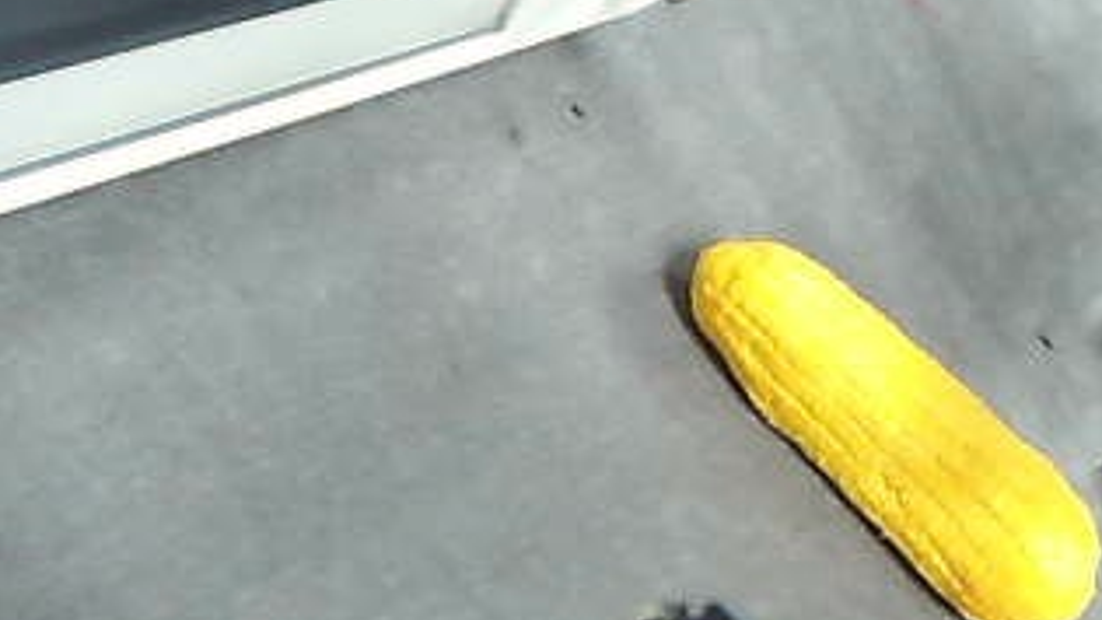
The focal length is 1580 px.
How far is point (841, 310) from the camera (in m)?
0.42
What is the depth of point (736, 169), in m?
0.47
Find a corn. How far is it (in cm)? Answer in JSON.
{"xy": [967, 502], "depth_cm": 40.6}
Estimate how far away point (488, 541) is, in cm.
37.2
